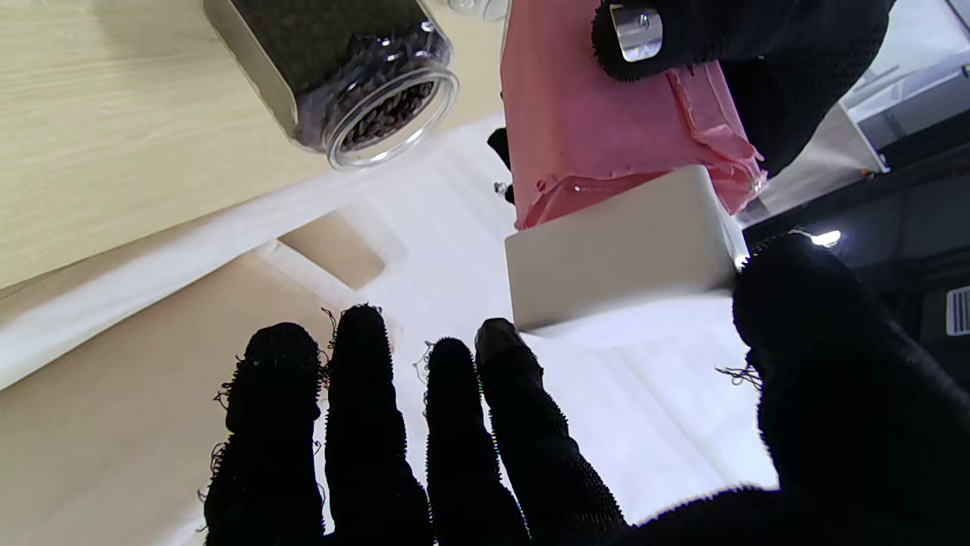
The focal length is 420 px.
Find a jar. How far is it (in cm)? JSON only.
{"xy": [345, 59], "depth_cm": 21.2}
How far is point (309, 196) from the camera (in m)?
0.587
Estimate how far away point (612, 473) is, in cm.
63.5
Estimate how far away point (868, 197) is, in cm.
350.4
